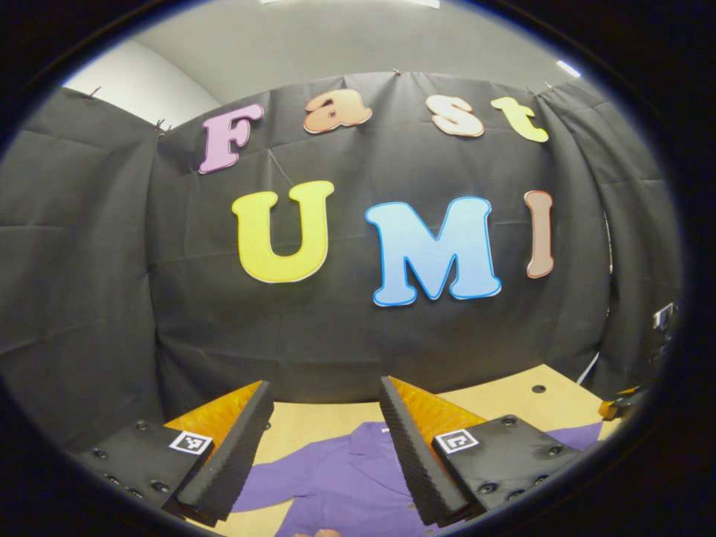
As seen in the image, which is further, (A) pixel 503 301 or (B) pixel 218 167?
(B) pixel 218 167

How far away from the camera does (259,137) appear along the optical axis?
0.794 metres

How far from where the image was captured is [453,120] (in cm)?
67.8

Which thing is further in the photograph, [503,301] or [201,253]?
[201,253]

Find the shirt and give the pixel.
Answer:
(334,484)

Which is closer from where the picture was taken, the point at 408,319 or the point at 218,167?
the point at 408,319

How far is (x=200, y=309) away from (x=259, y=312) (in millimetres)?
280

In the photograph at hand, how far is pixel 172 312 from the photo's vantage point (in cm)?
78.1

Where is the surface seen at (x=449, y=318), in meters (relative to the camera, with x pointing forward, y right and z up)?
(0.672, 0.280, -0.169)

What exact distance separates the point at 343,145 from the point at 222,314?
825 mm

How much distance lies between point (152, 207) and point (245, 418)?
1.272m

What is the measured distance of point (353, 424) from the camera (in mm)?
574

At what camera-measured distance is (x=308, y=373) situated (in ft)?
2.334

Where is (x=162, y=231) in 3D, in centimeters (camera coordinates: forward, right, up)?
(80.7, -88.2, 20.2)

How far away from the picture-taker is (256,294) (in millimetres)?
746

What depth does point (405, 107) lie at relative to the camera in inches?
28.14

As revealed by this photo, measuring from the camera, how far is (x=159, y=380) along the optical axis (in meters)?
0.709

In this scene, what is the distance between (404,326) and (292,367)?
1.314ft
